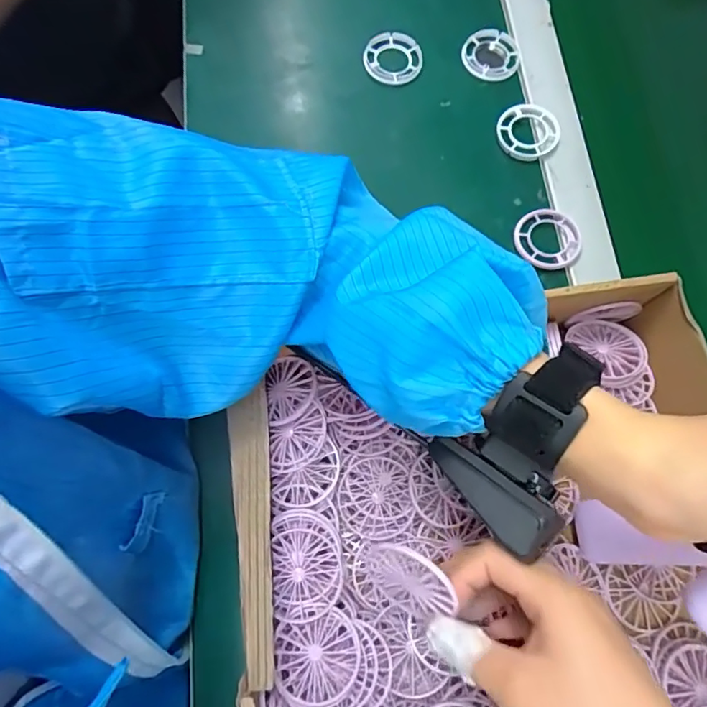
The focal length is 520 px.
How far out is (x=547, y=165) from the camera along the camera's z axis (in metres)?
0.451

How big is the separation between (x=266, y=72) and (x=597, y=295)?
35.7 centimetres

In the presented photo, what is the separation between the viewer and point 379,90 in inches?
18.64

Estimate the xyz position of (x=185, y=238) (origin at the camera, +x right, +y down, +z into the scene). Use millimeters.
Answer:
(-80, -55, 248)

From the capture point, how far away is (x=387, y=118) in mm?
464

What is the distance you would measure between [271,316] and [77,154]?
0.364 ft

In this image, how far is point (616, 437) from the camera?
0.212 metres

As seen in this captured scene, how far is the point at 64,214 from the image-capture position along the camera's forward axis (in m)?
0.212

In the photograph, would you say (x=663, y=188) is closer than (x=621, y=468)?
No

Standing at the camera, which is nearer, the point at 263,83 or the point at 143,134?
the point at 143,134

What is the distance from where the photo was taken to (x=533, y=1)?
509 millimetres

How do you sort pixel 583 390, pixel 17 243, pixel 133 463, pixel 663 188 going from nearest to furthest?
pixel 17 243
pixel 583 390
pixel 133 463
pixel 663 188

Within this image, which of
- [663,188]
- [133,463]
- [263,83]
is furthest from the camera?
[663,188]

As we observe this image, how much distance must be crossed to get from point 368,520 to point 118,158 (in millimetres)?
251

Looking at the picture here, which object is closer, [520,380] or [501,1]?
[520,380]

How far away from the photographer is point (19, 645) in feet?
0.633

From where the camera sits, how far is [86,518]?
25.3 cm

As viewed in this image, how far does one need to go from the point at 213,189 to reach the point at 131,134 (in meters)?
0.042

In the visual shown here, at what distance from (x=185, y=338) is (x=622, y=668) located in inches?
9.44

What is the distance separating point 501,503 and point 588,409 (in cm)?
6.3

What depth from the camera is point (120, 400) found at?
22.3 centimetres

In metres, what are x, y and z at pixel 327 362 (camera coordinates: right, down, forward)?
(-0.014, 0.005, 0.290)

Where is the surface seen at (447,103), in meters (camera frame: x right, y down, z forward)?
(0.085, -0.225, 0.471)
